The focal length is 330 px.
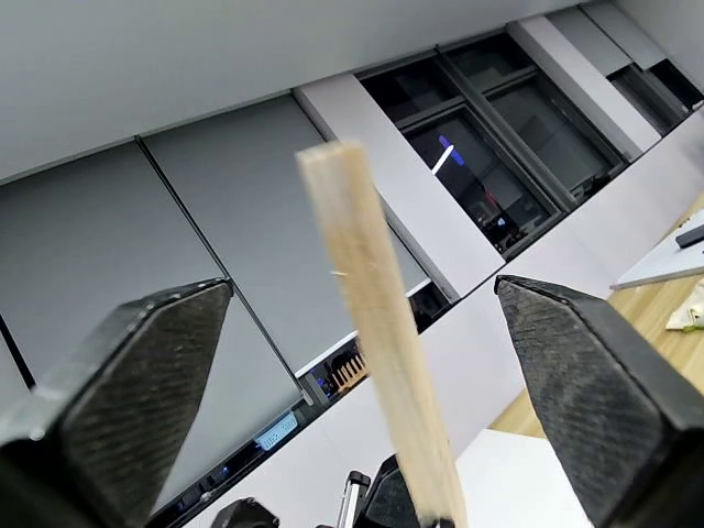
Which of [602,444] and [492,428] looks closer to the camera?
[602,444]

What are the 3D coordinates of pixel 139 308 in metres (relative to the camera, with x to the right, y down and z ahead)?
(-0.044, 0.007, 0.068)

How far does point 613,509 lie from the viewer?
5.6 cm

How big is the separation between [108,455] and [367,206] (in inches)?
3.12

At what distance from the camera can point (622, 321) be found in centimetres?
6.5

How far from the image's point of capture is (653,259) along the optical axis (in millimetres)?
1185

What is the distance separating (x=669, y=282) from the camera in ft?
3.250

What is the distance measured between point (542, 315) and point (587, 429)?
2.5 cm

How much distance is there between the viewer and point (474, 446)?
88.8 cm

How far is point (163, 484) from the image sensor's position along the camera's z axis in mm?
69

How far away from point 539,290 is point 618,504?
4.2cm

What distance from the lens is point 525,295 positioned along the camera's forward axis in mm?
85

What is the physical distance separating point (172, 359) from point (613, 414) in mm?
83

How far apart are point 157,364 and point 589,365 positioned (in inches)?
3.26

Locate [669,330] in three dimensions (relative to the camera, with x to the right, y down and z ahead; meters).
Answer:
(0.755, 0.137, 0.811)

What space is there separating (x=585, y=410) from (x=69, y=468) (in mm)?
87

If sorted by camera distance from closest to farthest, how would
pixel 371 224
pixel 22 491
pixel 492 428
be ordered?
pixel 22 491, pixel 371 224, pixel 492 428

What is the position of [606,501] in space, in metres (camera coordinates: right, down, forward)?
(0.043, 0.040, 0.058)

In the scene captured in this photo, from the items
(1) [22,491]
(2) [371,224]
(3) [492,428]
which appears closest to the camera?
(1) [22,491]

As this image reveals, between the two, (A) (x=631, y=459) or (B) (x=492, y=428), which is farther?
(B) (x=492, y=428)

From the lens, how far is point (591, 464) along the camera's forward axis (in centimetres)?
6.3

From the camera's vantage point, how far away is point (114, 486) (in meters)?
0.057
